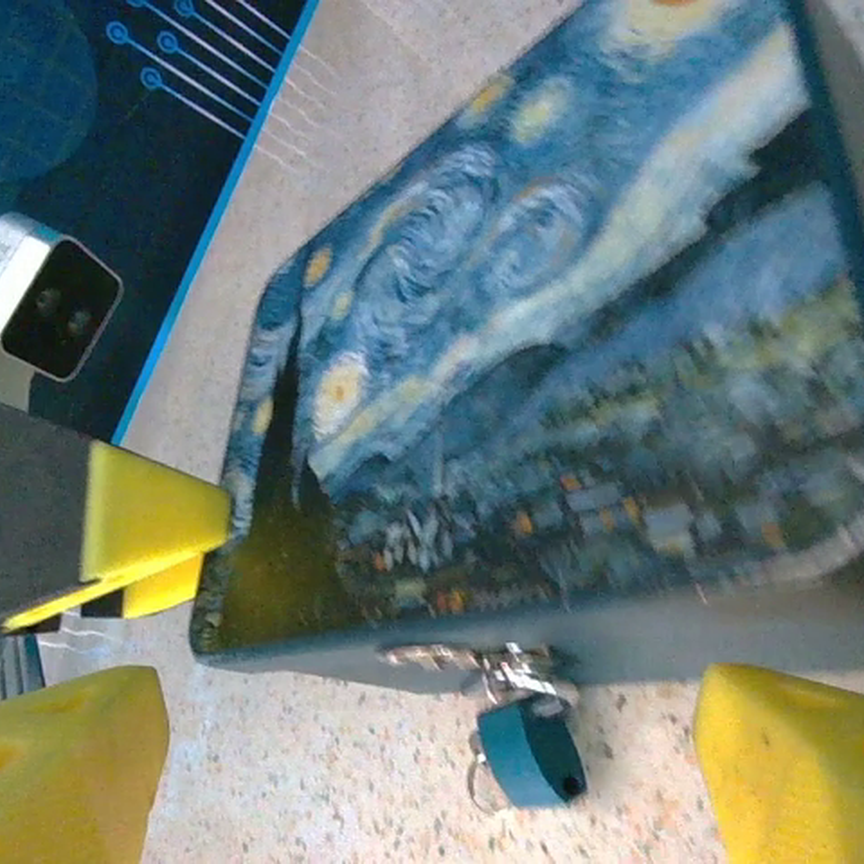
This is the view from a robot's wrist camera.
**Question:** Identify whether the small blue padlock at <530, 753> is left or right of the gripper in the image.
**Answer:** right

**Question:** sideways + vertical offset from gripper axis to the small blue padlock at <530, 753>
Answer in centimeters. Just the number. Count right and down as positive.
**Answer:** [2.3, 5.7]

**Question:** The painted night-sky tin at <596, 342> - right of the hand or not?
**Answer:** yes

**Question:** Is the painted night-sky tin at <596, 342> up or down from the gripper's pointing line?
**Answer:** up

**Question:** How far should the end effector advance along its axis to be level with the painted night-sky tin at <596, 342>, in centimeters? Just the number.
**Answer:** 3.5

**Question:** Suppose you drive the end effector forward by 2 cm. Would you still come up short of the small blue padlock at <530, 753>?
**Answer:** yes

